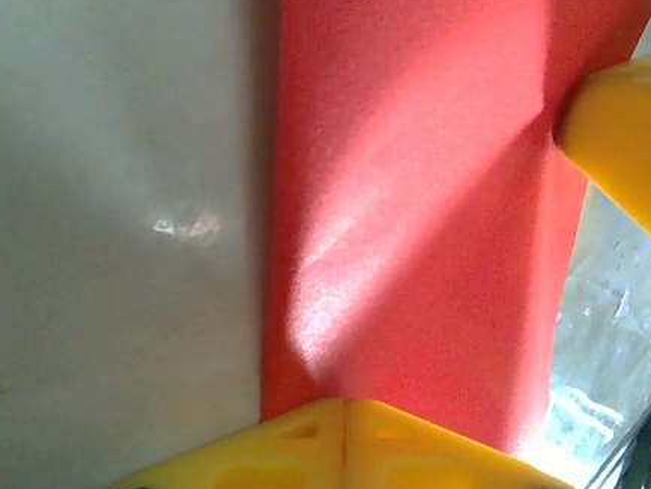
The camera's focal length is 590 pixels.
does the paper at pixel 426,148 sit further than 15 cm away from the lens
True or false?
False.
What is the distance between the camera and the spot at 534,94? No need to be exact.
10 cm.
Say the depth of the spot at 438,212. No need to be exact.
9 cm.
